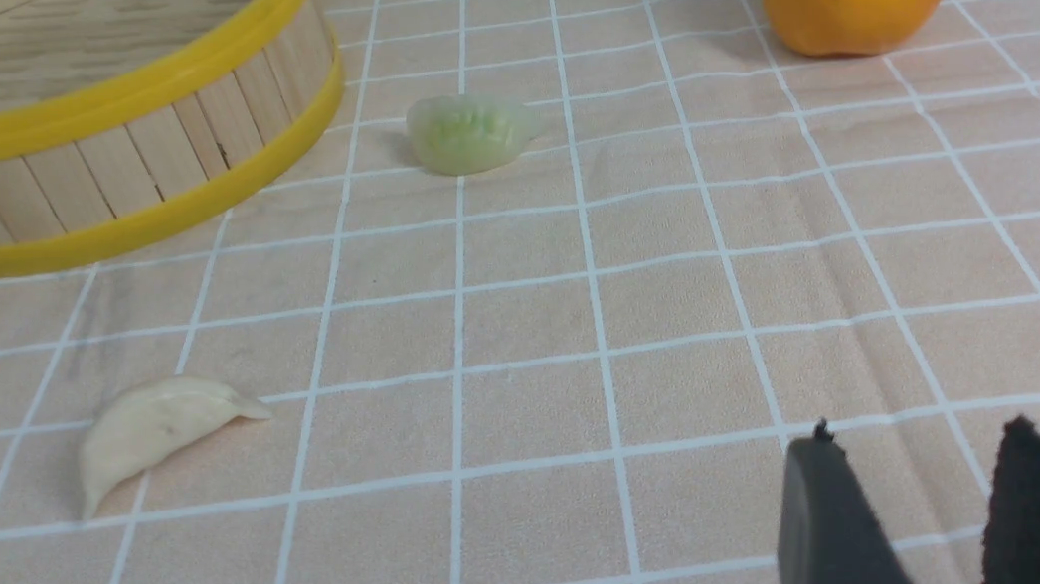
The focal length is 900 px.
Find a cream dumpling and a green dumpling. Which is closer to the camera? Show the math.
Cream dumpling: at (155, 424), depth ≈ 27.7 cm
Green dumpling: at (469, 132), depth ≈ 37.6 cm
Comparison: 27.7 < 37.6
Closer: cream dumpling
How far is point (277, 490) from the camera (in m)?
0.279
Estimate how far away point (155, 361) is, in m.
0.325
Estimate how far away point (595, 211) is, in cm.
35.9
